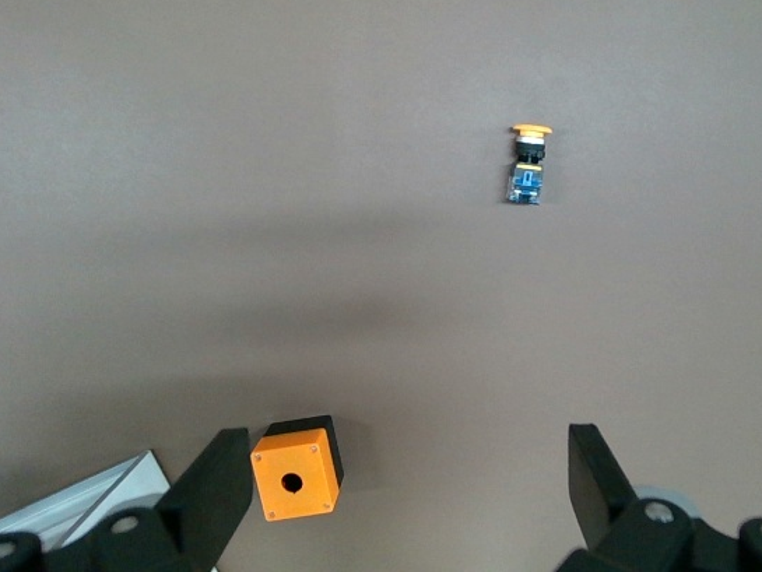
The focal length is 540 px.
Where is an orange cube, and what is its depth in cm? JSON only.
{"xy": [294, 469], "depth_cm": 54.5}
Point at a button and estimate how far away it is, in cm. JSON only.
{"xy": [529, 165], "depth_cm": 53.0}
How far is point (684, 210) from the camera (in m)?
0.57
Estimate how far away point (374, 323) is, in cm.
58.7
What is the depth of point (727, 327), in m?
0.58
